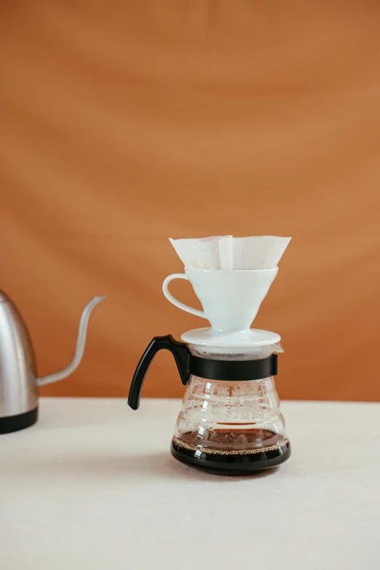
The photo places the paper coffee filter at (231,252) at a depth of 916 millimeters.
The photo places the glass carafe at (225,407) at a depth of 931 millimeters.
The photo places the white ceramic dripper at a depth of 916 millimeters.
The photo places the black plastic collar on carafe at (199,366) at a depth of 934 millimeters.
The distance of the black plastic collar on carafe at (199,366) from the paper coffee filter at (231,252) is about 123 millimeters.
